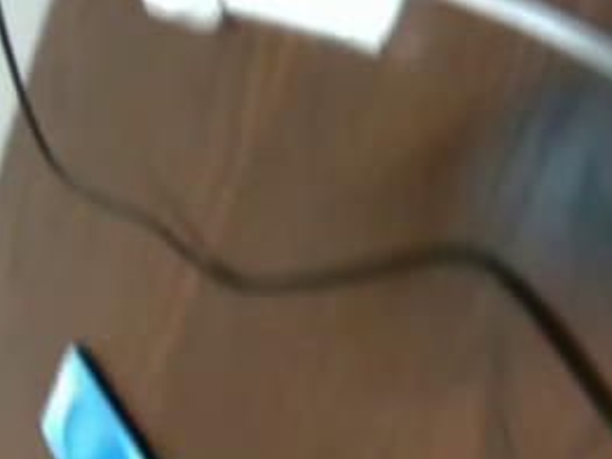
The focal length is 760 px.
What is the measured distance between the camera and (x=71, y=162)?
22.59 inches

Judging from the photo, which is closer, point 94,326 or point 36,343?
point 94,326

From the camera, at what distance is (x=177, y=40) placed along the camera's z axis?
49.0cm

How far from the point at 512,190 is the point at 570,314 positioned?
53 mm

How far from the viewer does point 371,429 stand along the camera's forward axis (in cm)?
32.1

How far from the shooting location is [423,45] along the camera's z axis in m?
0.338

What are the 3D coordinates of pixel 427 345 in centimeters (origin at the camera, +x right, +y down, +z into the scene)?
(4.8, 4.7, 30.8)

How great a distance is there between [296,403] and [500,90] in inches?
6.55

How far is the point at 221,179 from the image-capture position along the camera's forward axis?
1.409 feet

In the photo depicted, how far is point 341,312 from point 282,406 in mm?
57

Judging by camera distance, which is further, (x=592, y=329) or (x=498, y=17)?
(x=498, y=17)

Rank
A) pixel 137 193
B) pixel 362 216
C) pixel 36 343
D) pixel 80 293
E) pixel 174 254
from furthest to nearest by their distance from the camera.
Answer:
pixel 36 343, pixel 80 293, pixel 137 193, pixel 174 254, pixel 362 216

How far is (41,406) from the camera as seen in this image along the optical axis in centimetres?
54.2

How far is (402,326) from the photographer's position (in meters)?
0.319

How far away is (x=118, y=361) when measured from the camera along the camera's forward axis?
47.7 cm

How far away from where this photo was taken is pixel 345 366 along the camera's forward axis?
0.337 meters

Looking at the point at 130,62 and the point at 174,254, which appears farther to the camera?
the point at 130,62

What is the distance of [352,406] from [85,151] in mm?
324

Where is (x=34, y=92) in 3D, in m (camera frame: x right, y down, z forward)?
(-0.236, -0.119, 0.650)

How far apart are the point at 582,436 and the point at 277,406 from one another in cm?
15.2

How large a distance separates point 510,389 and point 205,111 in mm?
254

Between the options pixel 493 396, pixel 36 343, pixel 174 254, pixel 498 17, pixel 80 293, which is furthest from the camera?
pixel 36 343

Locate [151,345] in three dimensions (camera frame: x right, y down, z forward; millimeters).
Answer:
(-94, 70, 453)
